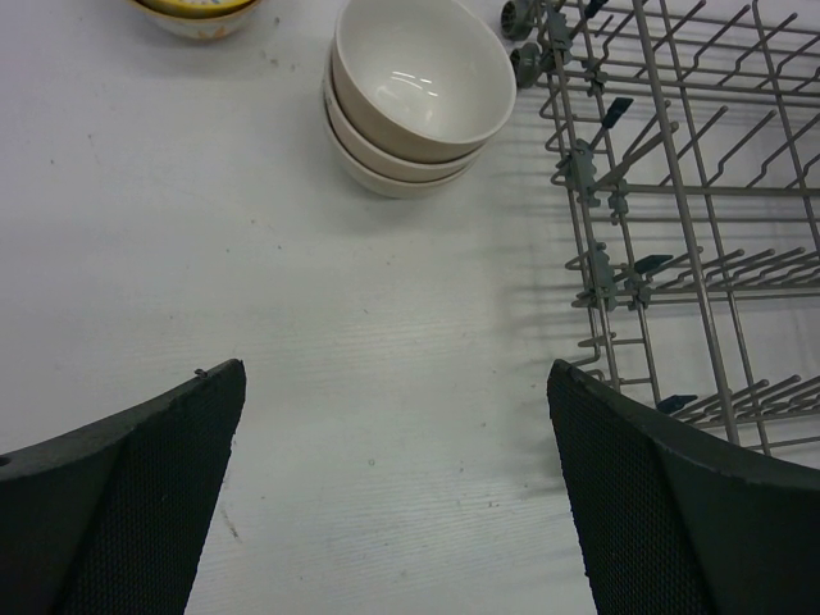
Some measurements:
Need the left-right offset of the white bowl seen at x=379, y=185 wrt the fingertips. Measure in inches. Probably 0.6 inches left.
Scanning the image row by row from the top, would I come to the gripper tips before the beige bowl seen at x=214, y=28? No.
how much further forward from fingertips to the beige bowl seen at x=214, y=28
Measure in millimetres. Close to 295 millimetres.
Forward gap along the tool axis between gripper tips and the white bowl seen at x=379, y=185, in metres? 0.210 metres from the fingertips.
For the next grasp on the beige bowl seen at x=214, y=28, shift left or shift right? Left, I think.
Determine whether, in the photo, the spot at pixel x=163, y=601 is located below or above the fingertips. The spot at pixel x=163, y=601 appears below the fingertips in the photo.
